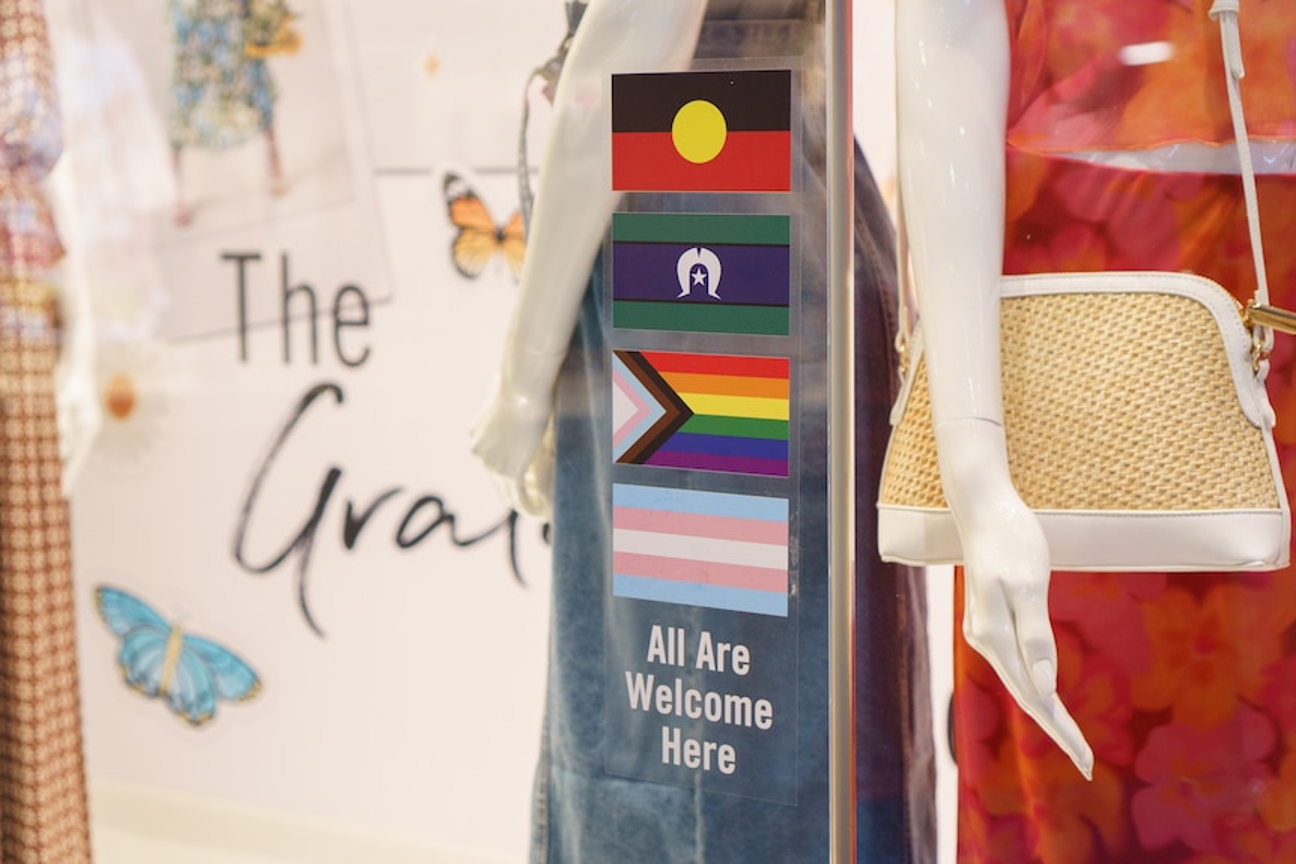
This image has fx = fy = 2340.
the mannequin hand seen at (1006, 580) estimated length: 18.0 cm.
